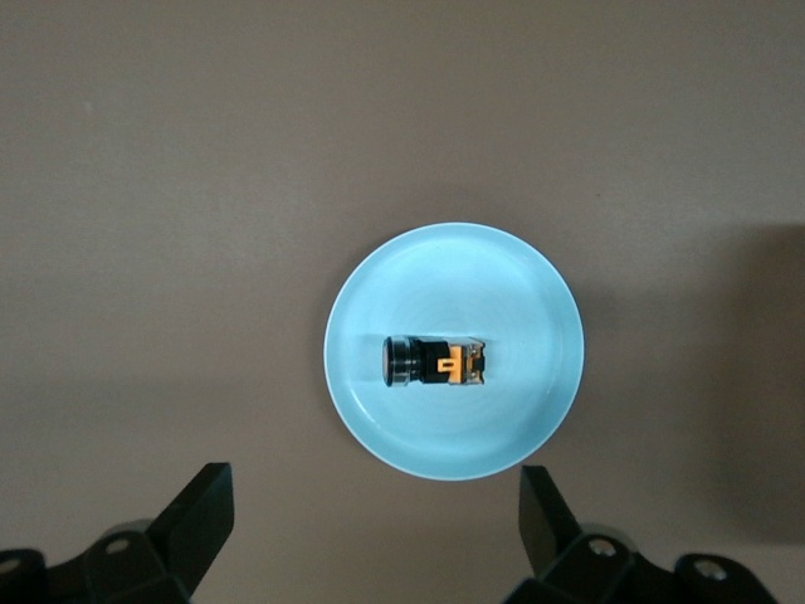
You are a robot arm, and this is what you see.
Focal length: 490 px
<question>In the wrist camera image, what side-to-side and up-down translation aligns the tool tip with the switch at 434,363? (Unit: millimetres)</question>
<answer>Shift 29 mm to the right and 11 mm up.</answer>
<question>Work out how far the gripper fingertips are from the plate at 377,290. (Unit: millimetres)</question>
<answer>203 mm, roughly.</answer>
<question>The switch at 434,363: still ahead of the fingertips after they advance 200 mm in the direction they face? (Y/N)</question>
<answer>N.</answer>
